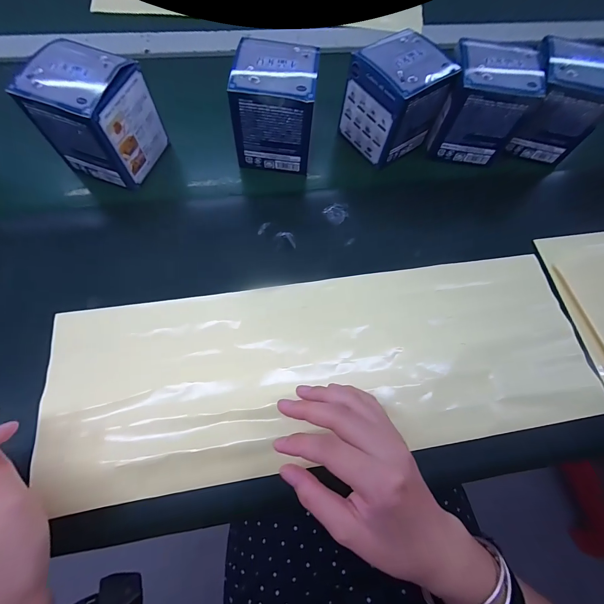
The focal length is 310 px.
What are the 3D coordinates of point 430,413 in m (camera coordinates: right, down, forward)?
(0.111, 0.097, 0.269)

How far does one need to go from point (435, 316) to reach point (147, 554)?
61.6 centimetres

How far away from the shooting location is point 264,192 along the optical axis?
383 millimetres

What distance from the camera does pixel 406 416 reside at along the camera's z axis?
26.5 cm

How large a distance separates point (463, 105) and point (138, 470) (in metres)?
0.452

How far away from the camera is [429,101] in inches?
12.87

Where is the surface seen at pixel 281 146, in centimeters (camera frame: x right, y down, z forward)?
(-2.1, -16.6, 33.5)

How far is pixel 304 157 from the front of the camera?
0.346 meters

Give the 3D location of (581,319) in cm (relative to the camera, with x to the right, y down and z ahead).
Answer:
(28.0, 1.8, 31.2)

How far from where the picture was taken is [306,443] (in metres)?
0.196

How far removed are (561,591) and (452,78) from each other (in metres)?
1.496

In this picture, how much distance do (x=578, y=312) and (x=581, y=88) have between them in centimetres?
22.5

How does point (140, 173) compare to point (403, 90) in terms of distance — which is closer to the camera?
point (403, 90)

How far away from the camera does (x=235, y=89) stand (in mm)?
286

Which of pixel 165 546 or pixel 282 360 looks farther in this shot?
pixel 165 546

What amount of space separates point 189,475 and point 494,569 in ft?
0.736

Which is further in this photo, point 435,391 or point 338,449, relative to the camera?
point 435,391

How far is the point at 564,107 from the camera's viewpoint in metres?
0.333

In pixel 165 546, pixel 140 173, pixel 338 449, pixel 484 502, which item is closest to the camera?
pixel 338 449

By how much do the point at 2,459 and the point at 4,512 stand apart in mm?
36

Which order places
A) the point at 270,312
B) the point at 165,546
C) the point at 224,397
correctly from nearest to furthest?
the point at 224,397, the point at 270,312, the point at 165,546

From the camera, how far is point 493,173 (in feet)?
1.434

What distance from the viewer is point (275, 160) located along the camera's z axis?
35.3cm
